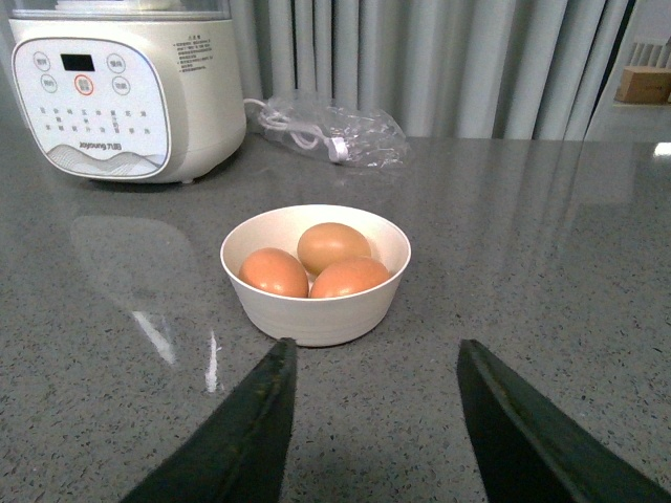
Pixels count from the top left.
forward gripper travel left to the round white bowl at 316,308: 10 cm
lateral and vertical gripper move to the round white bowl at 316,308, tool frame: 2 cm left and 6 cm down
